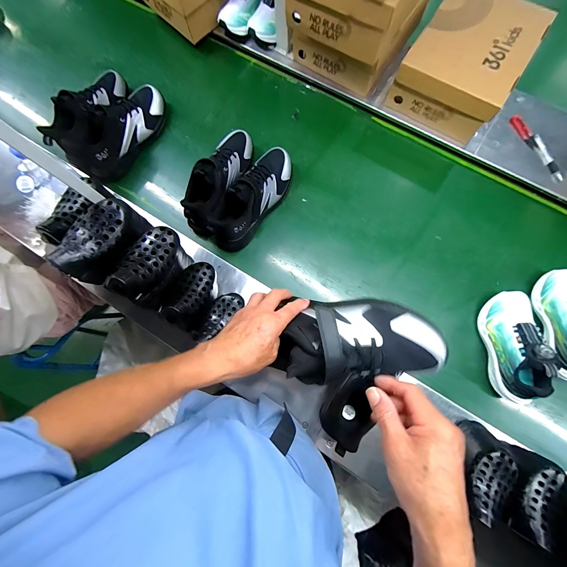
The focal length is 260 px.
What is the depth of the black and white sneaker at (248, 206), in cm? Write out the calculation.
Edges: (287, 152), (215, 243)
True size parallel to the image plane ≈ 28.3 cm
Size in pixels = √((287 - 215)² + (243 - 152)²) = 116 px
Depth = focal length · true size / size in pixels = 260 · 28.3 / 116 = 63.4 cm
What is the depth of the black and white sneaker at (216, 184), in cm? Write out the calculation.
Edges: (244, 130), (191, 229)
True size parallel to the image plane ≈ 27.8 cm
Size in pixels = √((244 - 191)² + (229 - 130)²) = 112 px
Depth = focal length · true size / size in pixels = 260 · 27.8 / 112 = 64.5 cm
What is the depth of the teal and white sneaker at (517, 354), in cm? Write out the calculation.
Edges: (498, 293), (533, 400)
True size parallel to the image plane ≈ 23.8 cm
Size in pixels = √((533 - 498)² + (400 - 293)²) = 113 px
Depth = focal length · true size / size in pixels = 260 · 23.8 / 113 = 54.8 cm
